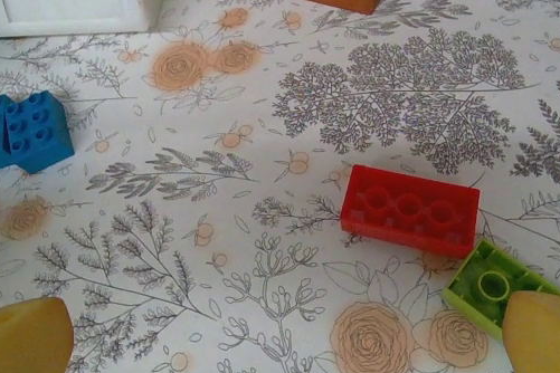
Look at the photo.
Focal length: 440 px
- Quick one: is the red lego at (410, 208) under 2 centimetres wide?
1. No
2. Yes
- 1.
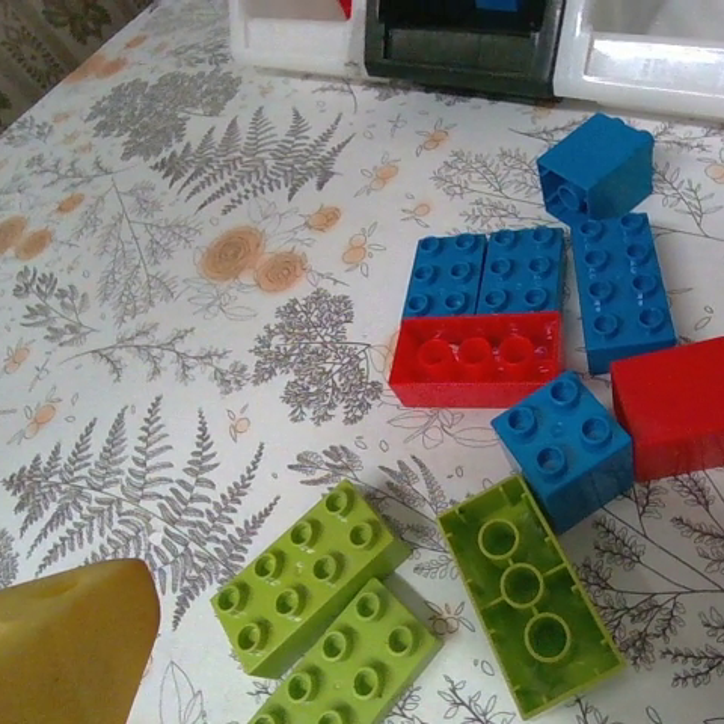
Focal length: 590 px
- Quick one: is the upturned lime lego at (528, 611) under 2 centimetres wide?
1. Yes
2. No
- 2.
